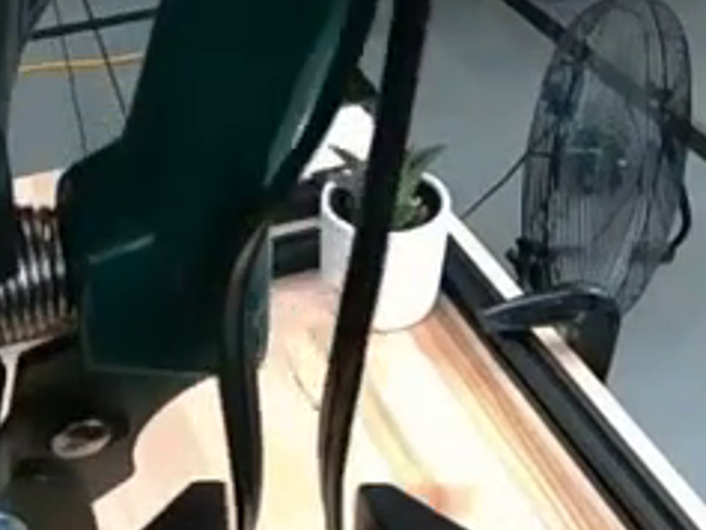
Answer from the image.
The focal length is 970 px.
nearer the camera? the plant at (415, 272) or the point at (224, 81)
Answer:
the point at (224, 81)
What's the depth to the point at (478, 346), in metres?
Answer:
0.590 metres
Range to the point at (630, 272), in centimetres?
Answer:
182.8 centimetres
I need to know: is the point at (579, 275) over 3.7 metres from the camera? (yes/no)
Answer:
no
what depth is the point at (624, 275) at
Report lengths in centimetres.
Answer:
182.1 centimetres
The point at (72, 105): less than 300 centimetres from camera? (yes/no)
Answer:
yes
